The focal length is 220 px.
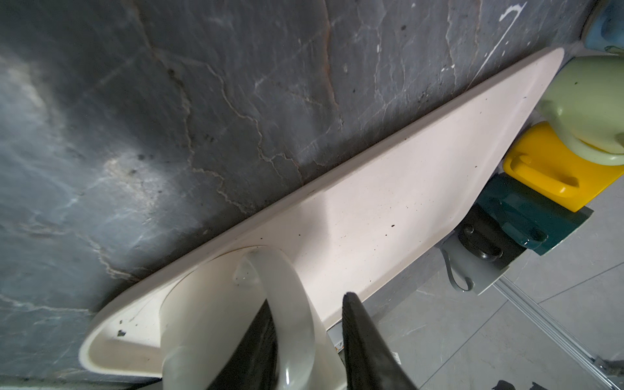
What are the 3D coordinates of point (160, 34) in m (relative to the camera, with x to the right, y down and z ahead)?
(-0.043, -0.039, 0.061)

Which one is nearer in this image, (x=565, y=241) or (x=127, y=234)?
(x=127, y=234)

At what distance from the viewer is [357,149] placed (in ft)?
0.445

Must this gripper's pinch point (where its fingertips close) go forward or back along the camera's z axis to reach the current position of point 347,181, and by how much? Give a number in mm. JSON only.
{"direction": "forward", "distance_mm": 51}

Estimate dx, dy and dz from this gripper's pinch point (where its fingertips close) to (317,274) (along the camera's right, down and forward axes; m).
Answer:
(0.006, 0.030, 0.115)

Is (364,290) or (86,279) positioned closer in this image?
(86,279)

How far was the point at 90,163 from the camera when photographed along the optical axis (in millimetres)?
70

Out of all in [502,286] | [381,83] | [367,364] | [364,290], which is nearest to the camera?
[367,364]

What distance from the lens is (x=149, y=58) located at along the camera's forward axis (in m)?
0.063

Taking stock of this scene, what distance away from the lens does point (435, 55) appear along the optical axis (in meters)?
0.124

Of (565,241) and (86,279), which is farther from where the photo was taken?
(565,241)

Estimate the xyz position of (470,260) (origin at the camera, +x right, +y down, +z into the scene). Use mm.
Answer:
(322, 144, 444)

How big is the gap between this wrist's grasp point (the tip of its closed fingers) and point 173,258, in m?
0.072

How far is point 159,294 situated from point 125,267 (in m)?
0.023

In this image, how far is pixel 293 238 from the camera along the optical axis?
0.151 meters

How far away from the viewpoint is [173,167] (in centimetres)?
8.4

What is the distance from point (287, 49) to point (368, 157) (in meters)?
0.070

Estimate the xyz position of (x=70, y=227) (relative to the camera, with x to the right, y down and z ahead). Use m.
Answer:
(-0.085, 0.014, 0.077)

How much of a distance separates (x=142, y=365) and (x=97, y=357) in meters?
0.035

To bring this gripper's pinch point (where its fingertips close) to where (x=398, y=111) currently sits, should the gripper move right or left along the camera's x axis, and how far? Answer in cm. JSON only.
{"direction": "right", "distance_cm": 5.4}

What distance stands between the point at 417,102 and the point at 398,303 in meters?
0.705

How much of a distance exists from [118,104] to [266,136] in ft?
0.163

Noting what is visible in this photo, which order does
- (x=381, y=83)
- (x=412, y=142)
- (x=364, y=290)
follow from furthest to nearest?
(x=364, y=290) > (x=412, y=142) > (x=381, y=83)

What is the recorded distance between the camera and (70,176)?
0.226 feet

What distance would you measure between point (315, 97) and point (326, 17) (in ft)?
0.092

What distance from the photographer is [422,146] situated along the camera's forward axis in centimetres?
17.1

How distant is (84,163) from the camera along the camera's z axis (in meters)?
0.069
